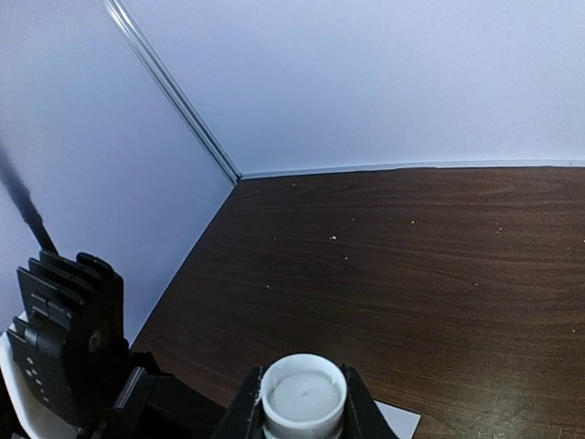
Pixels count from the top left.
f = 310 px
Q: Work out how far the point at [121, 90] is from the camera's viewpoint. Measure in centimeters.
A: Looks like 60.2 centimeters.
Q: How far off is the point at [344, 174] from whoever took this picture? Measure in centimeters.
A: That's 65.1 centimeters.
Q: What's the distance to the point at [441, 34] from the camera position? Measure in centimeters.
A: That's 38.0 centimeters.
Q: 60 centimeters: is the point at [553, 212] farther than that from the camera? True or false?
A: false
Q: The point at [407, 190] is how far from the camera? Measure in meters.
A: That's 0.534 meters.
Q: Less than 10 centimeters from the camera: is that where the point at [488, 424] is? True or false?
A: false
